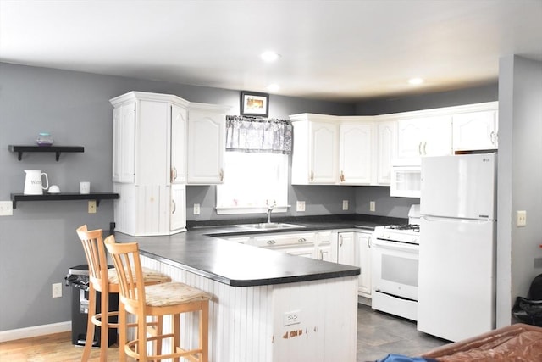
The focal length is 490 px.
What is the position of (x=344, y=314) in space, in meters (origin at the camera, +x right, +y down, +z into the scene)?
(0.41, 0.75, 2.77)

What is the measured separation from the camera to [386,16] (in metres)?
2.94

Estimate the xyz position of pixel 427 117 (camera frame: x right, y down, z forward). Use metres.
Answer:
(1.65, -0.67, 5.22)

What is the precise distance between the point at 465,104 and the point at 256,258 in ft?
10.9

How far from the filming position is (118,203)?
184 inches

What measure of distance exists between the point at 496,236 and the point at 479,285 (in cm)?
42

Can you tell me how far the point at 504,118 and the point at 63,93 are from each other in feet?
12.4

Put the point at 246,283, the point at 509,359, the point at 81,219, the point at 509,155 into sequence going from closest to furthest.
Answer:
the point at 509,359 → the point at 246,283 → the point at 509,155 → the point at 81,219

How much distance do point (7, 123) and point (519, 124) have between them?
167 inches

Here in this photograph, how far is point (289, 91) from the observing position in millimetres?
5559

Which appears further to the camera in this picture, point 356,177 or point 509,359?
point 356,177

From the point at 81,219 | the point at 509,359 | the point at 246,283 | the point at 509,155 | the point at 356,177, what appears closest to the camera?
the point at 509,359

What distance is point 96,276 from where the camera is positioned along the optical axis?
335 centimetres

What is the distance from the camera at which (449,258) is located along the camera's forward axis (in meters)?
4.27

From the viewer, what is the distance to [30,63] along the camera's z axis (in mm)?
4266

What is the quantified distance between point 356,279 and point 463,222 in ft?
5.83

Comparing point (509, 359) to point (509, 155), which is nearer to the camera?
point (509, 359)

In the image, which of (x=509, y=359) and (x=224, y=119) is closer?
(x=509, y=359)

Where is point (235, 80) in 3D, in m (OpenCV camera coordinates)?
(-0.36, -1.01, 4.98)

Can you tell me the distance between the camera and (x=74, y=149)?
439 cm

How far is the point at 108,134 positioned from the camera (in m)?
4.74

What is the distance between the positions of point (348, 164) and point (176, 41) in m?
3.00

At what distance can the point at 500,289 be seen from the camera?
12.9ft
